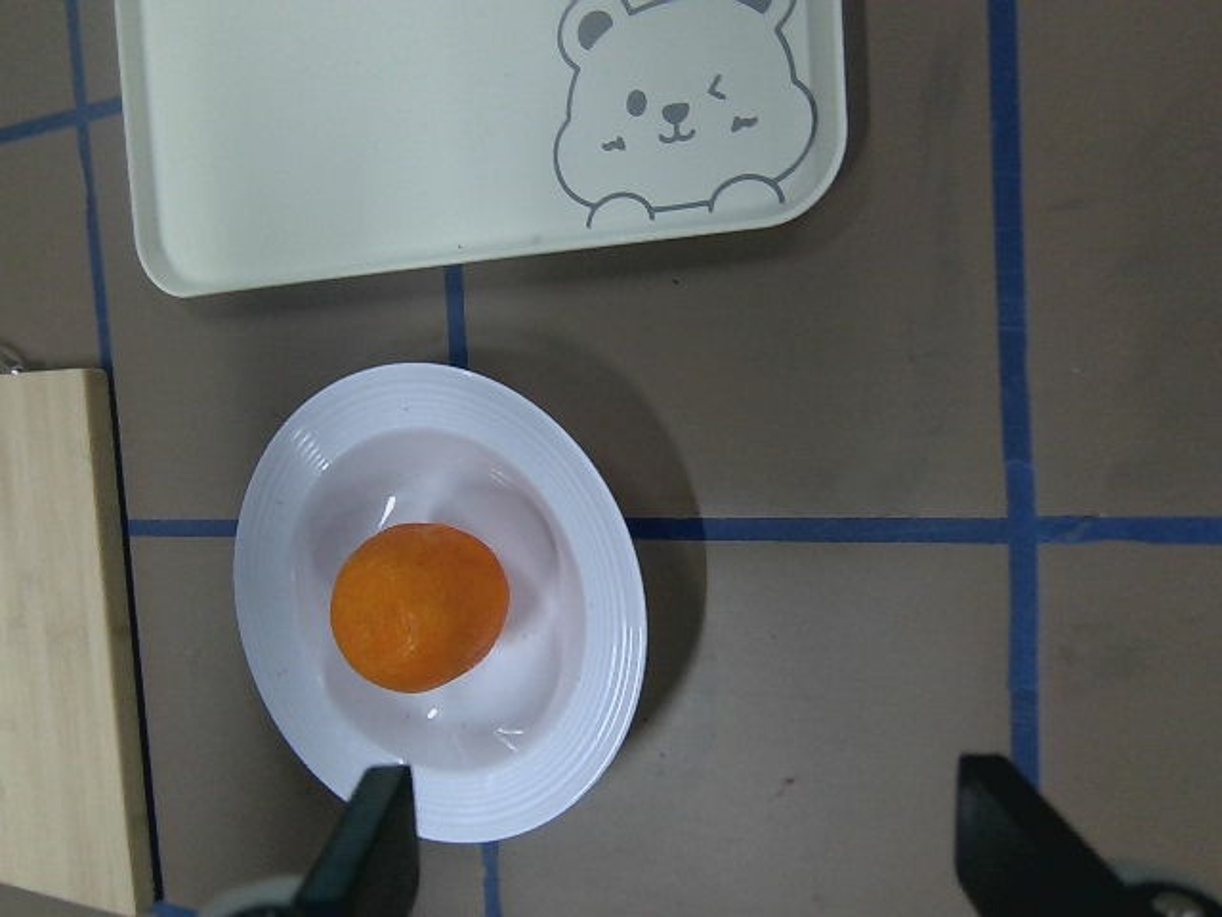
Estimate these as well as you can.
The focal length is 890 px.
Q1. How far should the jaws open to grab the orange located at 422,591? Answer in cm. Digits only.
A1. 7.5

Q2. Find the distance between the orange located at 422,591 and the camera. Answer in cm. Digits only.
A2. 36.5

